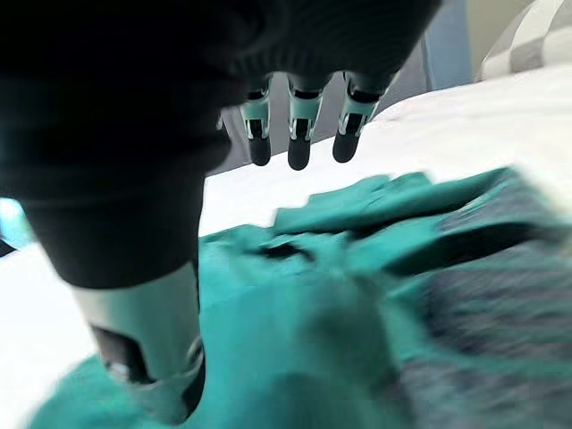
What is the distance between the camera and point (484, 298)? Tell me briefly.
From the lens, point (484, 298) is about 12.5cm away.
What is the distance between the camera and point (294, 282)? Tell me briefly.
From the lens, point (294, 282) is about 17.2cm away.
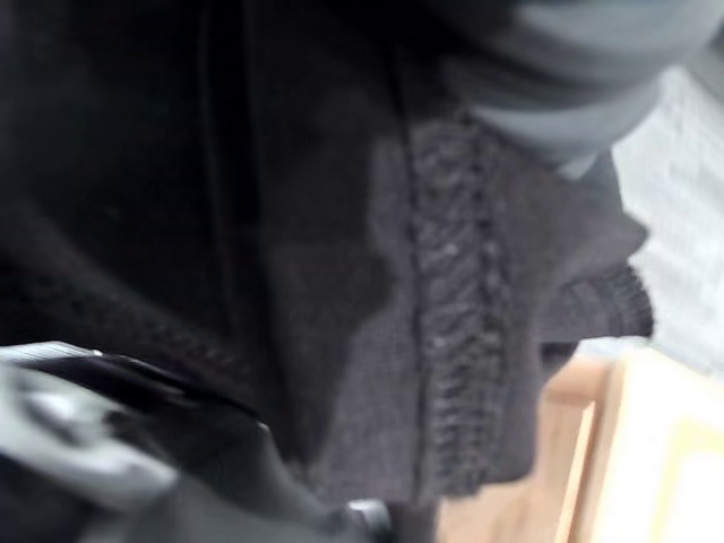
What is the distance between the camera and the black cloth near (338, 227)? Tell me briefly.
From the lens, the black cloth near (338, 227) is about 6.0cm away.
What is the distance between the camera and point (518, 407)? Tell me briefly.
From the lens, point (518, 407) is about 6.5cm away.
